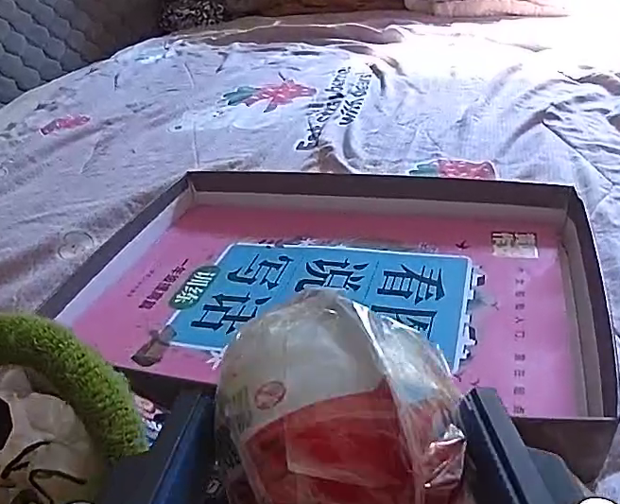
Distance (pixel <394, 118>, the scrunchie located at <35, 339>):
0.50 m
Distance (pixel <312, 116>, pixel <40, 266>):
0.33 m
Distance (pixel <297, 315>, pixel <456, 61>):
0.71 m
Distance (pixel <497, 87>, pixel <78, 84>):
0.62 m
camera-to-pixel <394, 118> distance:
0.59 m
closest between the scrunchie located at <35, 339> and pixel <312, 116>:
the scrunchie located at <35, 339>
